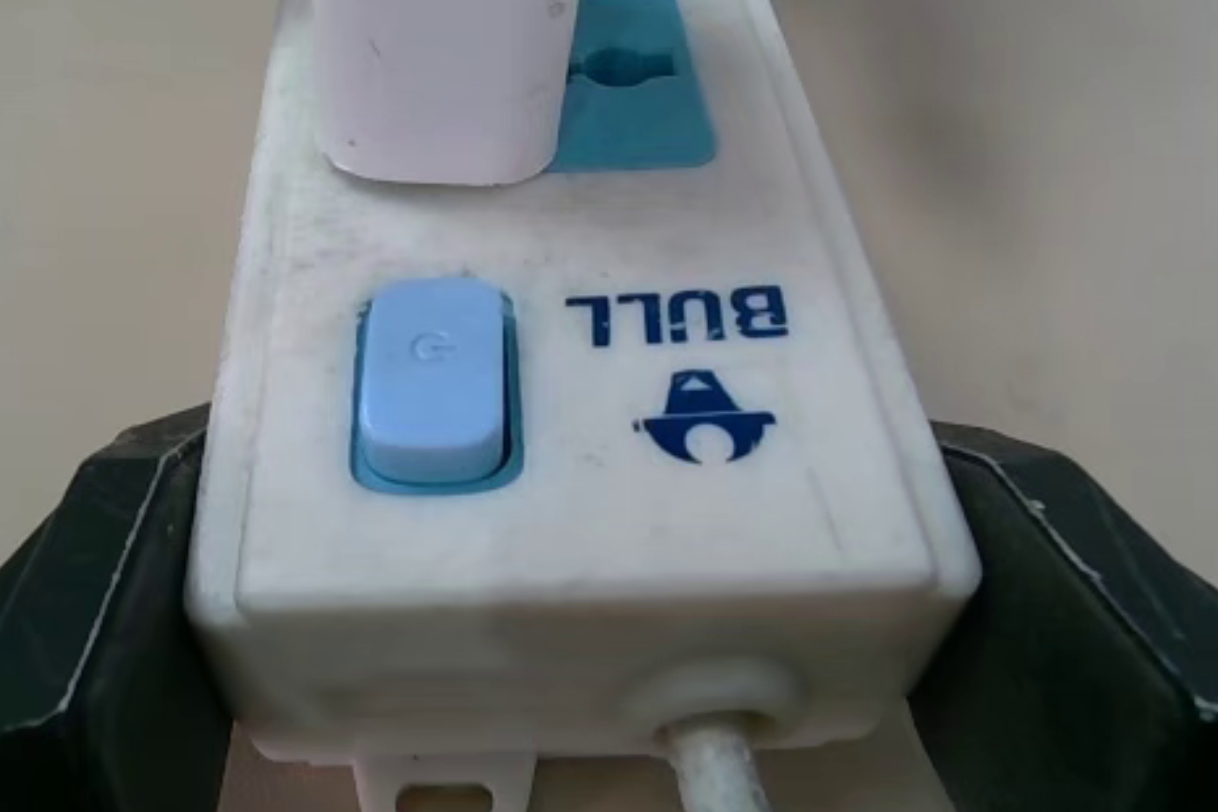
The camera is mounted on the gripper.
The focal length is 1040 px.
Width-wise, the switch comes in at 11 millimetres.
